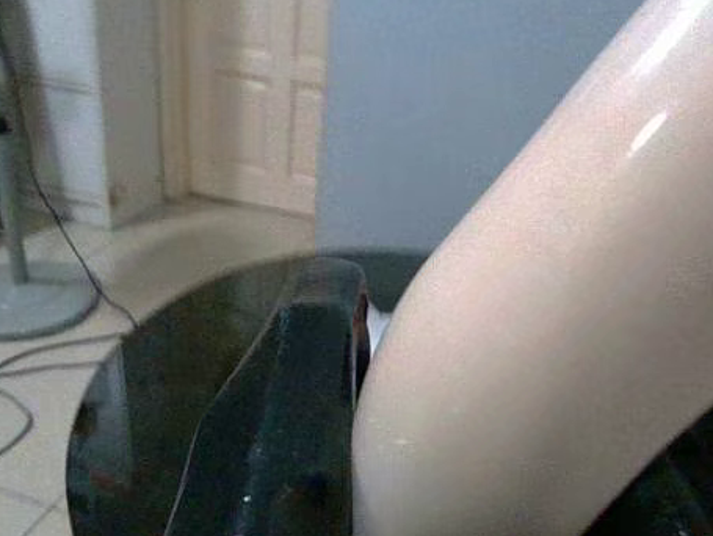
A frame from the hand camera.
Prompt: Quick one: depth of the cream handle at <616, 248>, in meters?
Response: The depth is 0.067 meters.

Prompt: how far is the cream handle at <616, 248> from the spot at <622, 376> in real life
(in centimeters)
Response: Roughly 1.5 centimeters.

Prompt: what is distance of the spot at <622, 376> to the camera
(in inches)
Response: That's 2.8 inches.

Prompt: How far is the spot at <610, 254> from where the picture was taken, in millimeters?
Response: About 67 millimeters.

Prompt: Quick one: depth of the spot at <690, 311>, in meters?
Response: About 0.068 meters from the camera.

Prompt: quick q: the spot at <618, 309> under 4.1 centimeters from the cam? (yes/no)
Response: No

